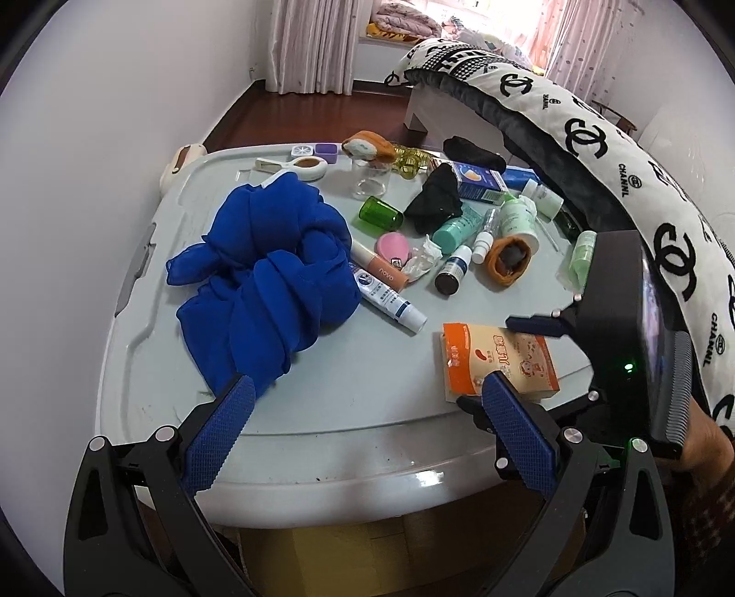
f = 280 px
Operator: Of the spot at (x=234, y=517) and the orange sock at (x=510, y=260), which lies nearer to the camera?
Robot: The spot at (x=234, y=517) is nearer.
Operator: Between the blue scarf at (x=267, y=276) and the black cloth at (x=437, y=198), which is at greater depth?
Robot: The more distant is the black cloth.
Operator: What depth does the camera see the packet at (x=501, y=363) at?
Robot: The camera is 8.2 inches from the packet at (x=501, y=363).
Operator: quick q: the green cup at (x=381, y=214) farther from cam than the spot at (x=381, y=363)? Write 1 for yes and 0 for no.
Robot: 1
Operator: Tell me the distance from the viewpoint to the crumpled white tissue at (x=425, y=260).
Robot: It's roughly 10.1 inches from the lens.
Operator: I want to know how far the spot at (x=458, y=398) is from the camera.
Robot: About 7.5 inches from the camera.
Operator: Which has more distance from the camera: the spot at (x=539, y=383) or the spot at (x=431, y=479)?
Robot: Looks like the spot at (x=539, y=383).
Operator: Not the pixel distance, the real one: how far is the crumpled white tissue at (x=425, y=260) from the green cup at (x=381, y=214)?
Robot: It's about 2.9 inches.
